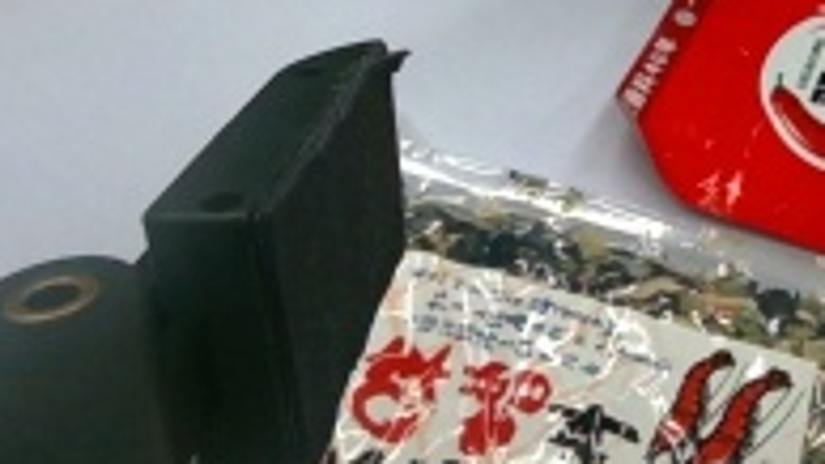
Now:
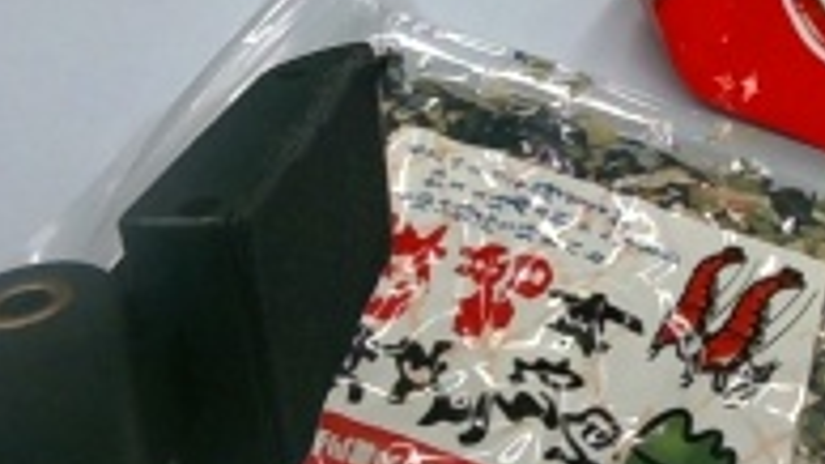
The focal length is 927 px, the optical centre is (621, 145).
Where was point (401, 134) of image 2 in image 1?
[405, 258]
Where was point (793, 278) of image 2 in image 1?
[780, 379]
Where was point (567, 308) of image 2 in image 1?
[566, 421]
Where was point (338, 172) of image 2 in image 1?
on the gripper
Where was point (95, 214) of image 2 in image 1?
hidden
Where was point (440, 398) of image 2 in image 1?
out of view
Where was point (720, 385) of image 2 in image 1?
out of view
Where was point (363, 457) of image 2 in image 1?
out of view
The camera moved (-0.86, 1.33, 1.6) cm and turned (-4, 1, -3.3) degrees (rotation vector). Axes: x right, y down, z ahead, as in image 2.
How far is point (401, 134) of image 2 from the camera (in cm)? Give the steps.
In image 1: (405, 258)
Lens distortion: small
Without the rotation = (405, 258) rotated by (4, -1, 3.3) degrees = (385, 180)
Disparity in y = 180 - 134 = 46 px
Pixels from centre = 180 - 145 = 35 px
Depth = (focal length × move down - pixels from centre × move ahead) / disparity = (927 × 1.33 - 35 × 1.6) / 46 = (1232.91 - 56) / 46 = 1176.91 / 46 = 25.6 cm
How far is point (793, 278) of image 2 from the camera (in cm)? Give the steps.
In image 1: (780, 379)
Lens distortion: small
Without the rotation = (780, 379) rotated by (4, -1, 3.3) degrees = (749, 319)
Disparity in x = 749 - 793 = -44 px
Pixels from centre = 749 - 621 = 128 px
Depth = (focal length × move right - pixels from centre × move ahead) / disparity = (927 × (-0.86) - 128 × 1.6) / (-44) = (-797.22 - 204.8) / (-44) = -1002.02 / (-44) = 22.8 cm
